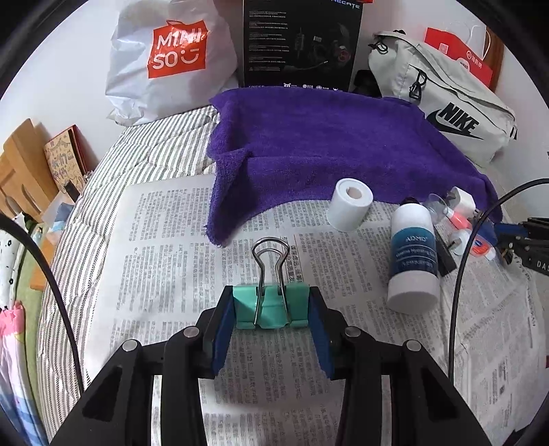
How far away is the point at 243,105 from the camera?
0.237 meters

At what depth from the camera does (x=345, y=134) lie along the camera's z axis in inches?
9.34

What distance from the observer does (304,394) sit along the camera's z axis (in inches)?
3.58

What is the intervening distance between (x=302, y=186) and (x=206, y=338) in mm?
126

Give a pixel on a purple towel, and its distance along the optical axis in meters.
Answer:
[326, 144], 0.218 meters

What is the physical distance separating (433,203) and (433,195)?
0.60 inches

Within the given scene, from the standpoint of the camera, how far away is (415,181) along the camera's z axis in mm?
156

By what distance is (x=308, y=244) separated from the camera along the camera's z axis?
149 mm

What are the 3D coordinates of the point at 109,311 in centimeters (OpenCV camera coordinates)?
(-11.6, 5.2, 11.1)

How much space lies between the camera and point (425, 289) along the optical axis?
94mm

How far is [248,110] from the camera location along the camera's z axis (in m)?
0.242

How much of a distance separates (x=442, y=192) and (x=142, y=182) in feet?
1.058

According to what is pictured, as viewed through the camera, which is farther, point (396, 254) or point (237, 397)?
point (396, 254)

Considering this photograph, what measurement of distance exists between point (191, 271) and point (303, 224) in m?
0.088

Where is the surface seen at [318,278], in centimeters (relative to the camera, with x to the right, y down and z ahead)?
(3.1, 2.6, 13.4)

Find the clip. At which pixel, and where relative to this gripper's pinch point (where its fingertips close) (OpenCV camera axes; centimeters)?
(271,305), offset (0.0, 0.2, -2.0)

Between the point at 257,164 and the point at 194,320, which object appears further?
the point at 257,164

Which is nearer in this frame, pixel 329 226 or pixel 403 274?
pixel 403 274

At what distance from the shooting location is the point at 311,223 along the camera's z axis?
0.160 metres
